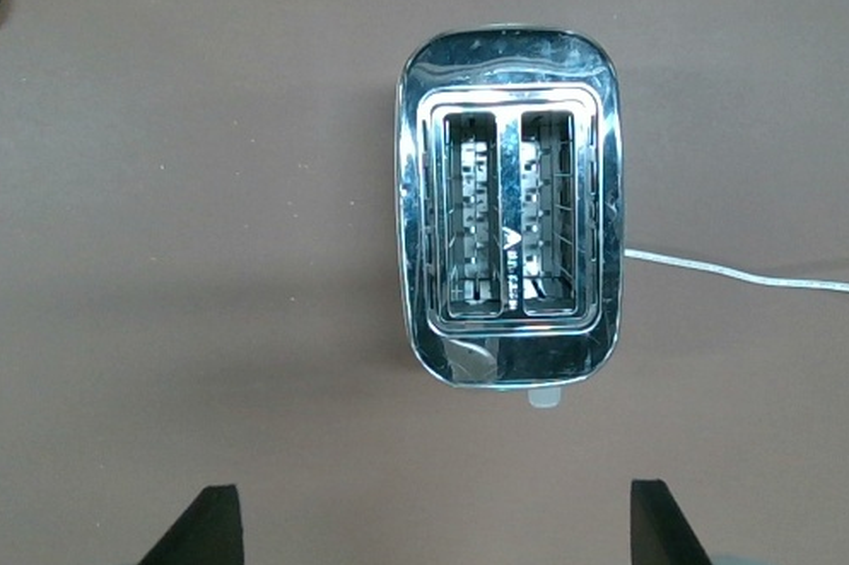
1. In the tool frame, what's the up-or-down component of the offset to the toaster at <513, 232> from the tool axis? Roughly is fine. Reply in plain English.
Go 4 centimeters up.
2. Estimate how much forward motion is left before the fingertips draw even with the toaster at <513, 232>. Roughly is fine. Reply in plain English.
30 centimeters or so.
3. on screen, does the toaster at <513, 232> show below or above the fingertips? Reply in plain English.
In the picture, the toaster at <513, 232> is above the fingertips.
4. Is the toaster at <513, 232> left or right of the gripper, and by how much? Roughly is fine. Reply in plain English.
4 centimeters to the right, more or less.
